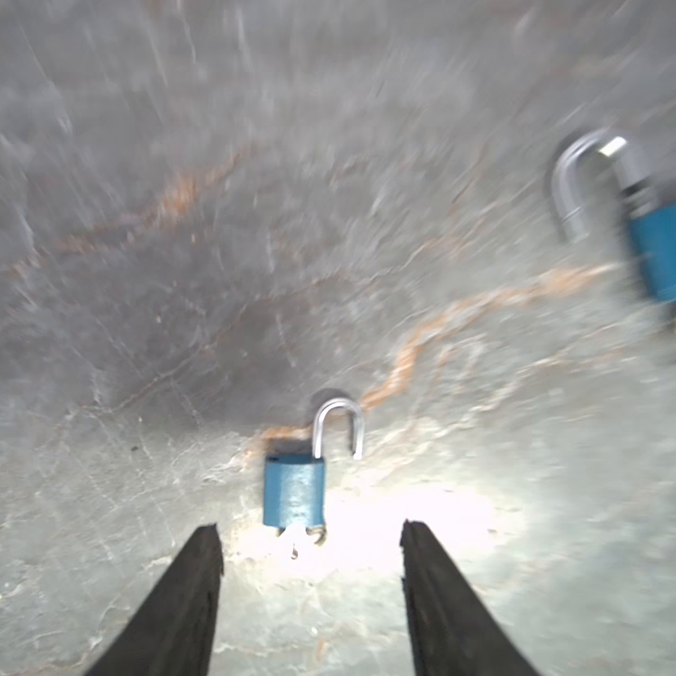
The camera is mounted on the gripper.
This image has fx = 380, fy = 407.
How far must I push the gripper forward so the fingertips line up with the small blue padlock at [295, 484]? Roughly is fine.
~5 cm
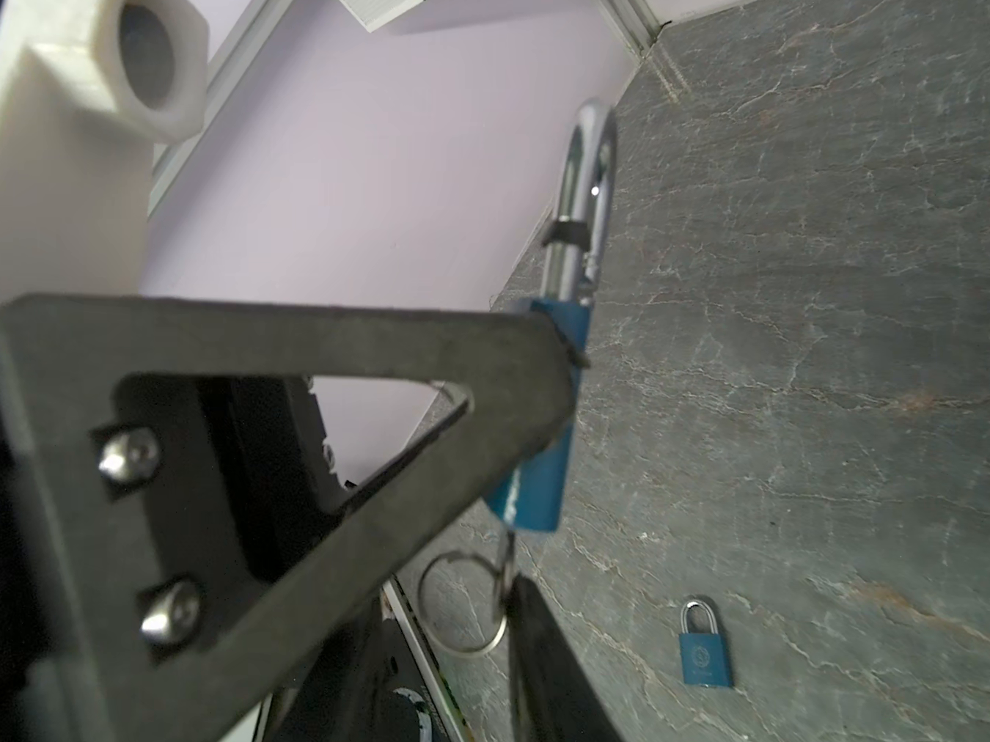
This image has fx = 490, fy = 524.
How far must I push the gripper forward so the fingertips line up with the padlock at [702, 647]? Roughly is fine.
~11 cm
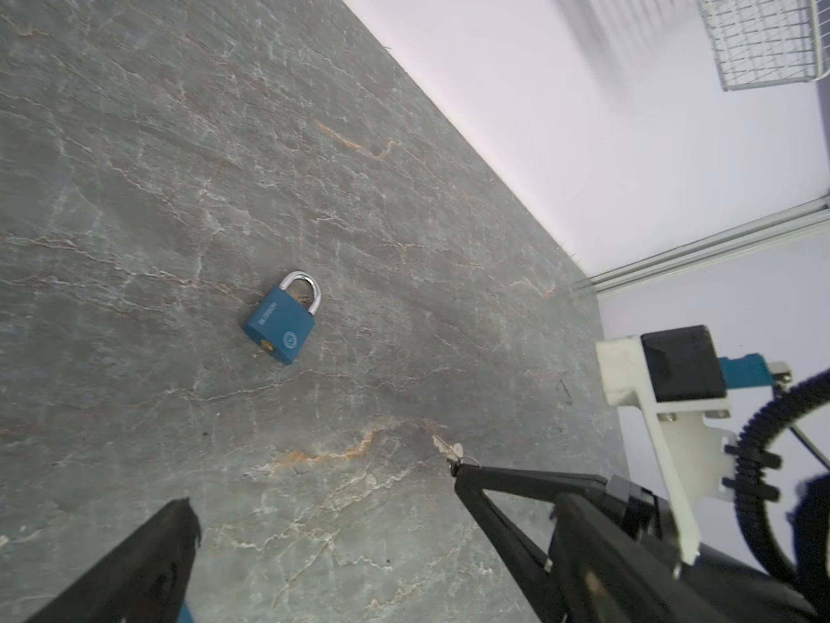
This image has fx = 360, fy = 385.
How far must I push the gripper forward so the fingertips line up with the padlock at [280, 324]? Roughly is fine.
~15 cm
